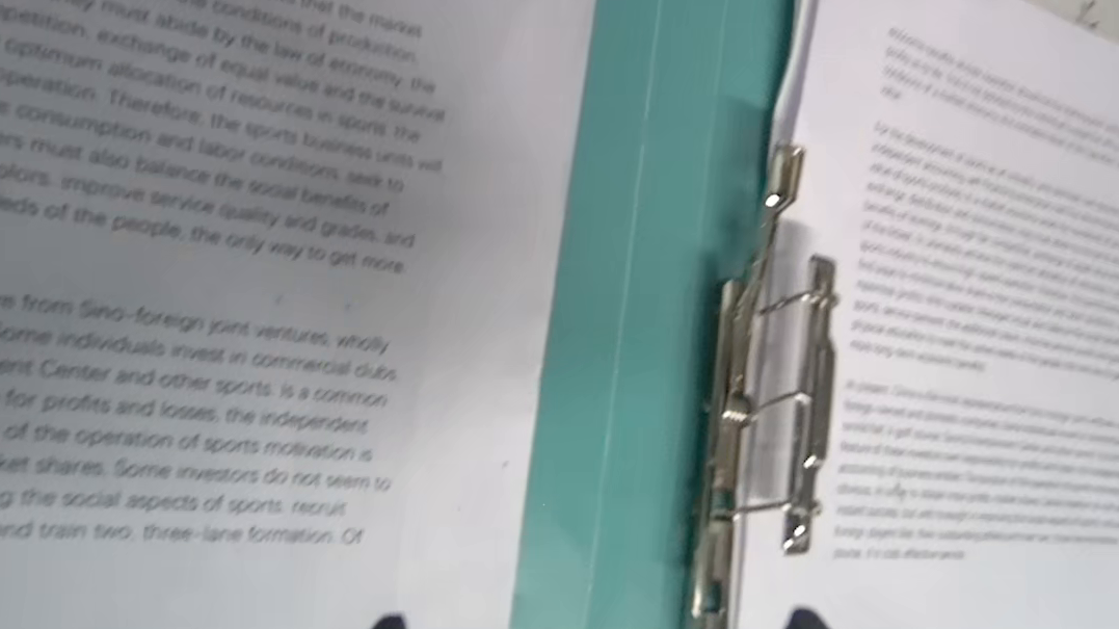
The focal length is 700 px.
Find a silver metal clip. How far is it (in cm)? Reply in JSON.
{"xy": [742, 297], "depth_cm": 18.8}
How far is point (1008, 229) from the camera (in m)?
0.237
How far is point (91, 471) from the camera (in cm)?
13.4
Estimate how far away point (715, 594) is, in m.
0.184
